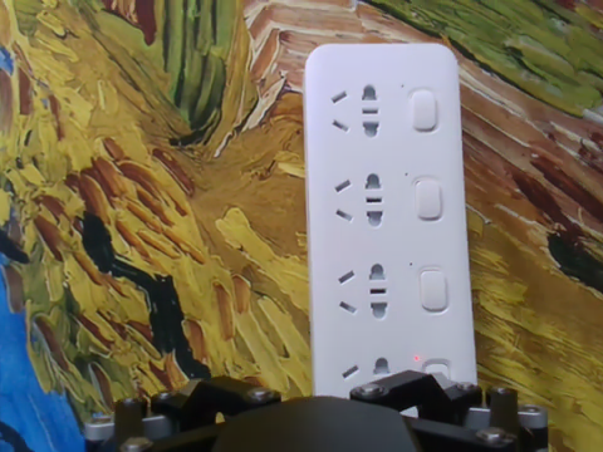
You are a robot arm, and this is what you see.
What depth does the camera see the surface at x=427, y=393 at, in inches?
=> It's about 5.9 in away.
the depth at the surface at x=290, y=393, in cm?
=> Approximately 27.7 cm.
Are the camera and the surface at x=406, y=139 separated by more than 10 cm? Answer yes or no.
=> yes
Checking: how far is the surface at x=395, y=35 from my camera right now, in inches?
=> I'd say 11.5 in.
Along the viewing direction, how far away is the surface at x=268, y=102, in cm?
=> Its depth is about 28.8 cm.
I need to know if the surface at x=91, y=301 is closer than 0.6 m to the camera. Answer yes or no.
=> yes
